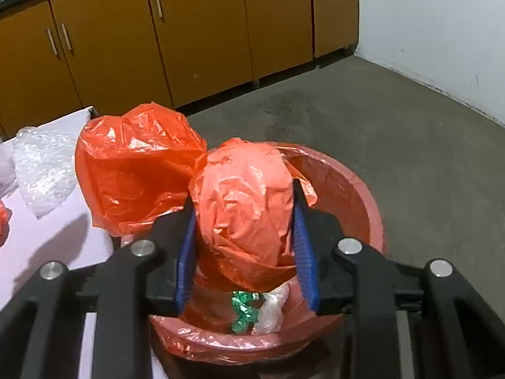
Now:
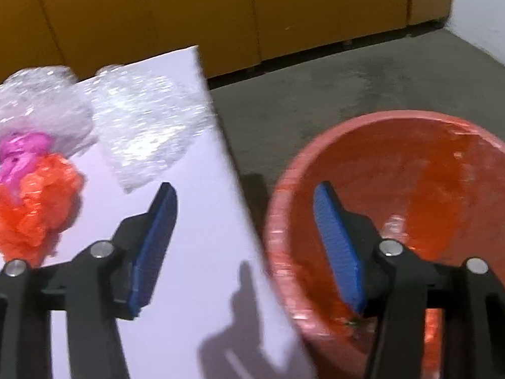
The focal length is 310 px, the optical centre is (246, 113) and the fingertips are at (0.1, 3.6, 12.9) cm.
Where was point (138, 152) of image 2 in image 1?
[42, 189]
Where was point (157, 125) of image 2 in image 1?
[54, 169]
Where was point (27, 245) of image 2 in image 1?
out of view
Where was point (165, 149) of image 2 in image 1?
[61, 187]
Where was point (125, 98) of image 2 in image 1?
[35, 151]
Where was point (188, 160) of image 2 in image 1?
[74, 193]
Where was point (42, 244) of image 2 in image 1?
out of view
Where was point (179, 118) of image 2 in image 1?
[69, 164]
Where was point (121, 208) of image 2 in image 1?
[35, 231]
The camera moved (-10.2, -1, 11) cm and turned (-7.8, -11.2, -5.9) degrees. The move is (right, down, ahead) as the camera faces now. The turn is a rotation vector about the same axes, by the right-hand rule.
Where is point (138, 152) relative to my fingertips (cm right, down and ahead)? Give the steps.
Same point in image 1: (42, 189)
Lens distortion: too large to triangulate
Depth ≈ 27.3 cm
Right of the camera ≈ -10.0 cm
Down from the camera ≈ 3.6 cm
From the fingertips = (right, down, depth) - fingertips = (-10.0, 3.6, 27.3) - (0.1, 3.6, 12.9) = (-10.1, 0.0, 14.4) cm
Between the fingers? no
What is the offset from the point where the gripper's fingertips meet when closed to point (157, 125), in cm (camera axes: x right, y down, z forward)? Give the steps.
Same point in image 1: (54, 169)
Lens distortion: too large to triangulate
Depth ≈ 29.0 cm
Right of the camera ≈ -8.6 cm
Down from the camera ≈ 1.1 cm
From the fingertips = (right, down, depth) - fingertips = (-8.6, 1.1, 29.0) - (0.1, 3.6, 12.9) = (-8.7, -2.5, 16.1) cm
Between the fingers? no
